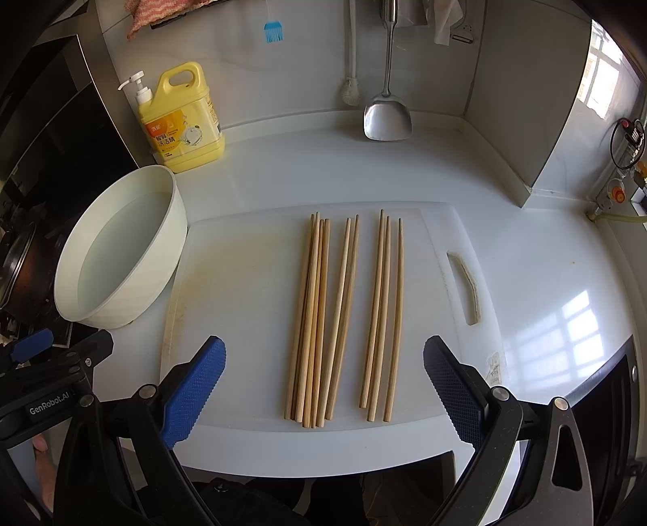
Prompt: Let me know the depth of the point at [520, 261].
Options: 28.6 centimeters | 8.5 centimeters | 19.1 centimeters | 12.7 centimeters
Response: 28.6 centimeters

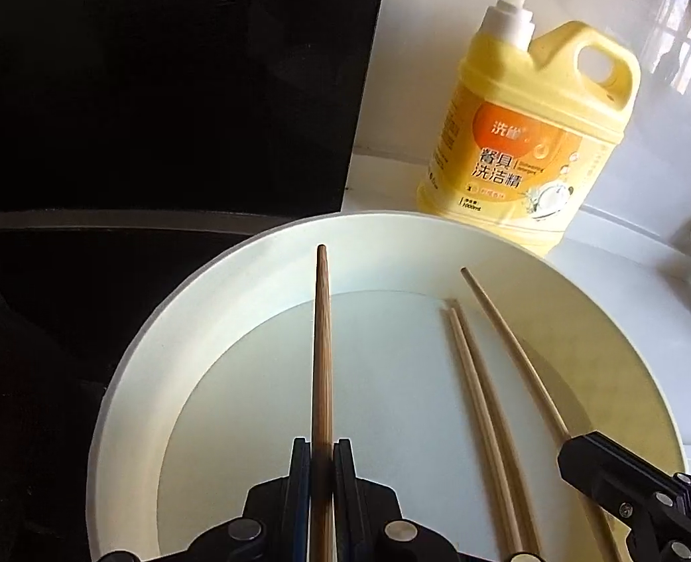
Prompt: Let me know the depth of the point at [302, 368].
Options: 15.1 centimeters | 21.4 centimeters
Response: 21.4 centimeters

